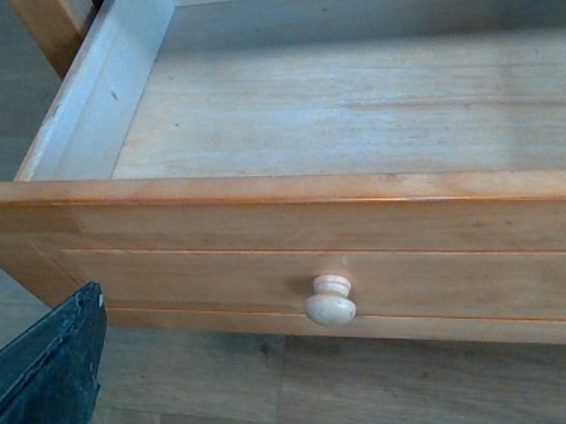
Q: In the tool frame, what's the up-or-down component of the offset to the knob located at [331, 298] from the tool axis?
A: 12.5 cm down.
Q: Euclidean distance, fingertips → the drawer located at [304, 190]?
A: 14.5 cm.
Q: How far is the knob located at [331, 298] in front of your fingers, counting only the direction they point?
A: 13.6 cm.
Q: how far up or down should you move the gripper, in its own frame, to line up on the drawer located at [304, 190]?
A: 6.2 cm down.
